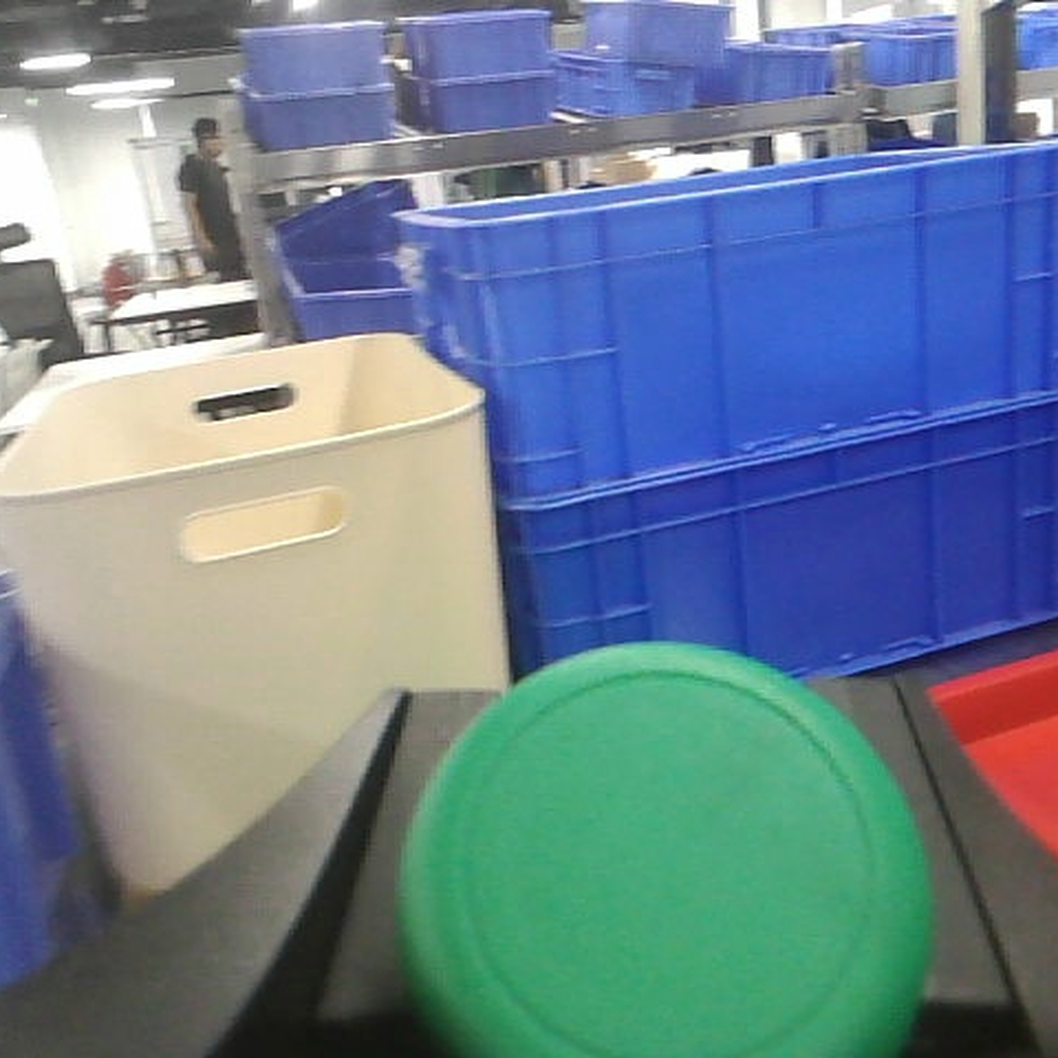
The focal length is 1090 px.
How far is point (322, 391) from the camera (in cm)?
85.5
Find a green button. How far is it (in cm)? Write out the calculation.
Position in the image: (664, 860)
Opposite edges: (406, 850), (920, 850)
Size in pixels = 920 - 406 = 514 px
Actual size ≈ 3.5 cm
Depth = focal length · actual size / size in pixels = 1090 · 3.5 / 514 = 7.4 cm
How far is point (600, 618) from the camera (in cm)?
64.5
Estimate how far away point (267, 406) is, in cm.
85.1
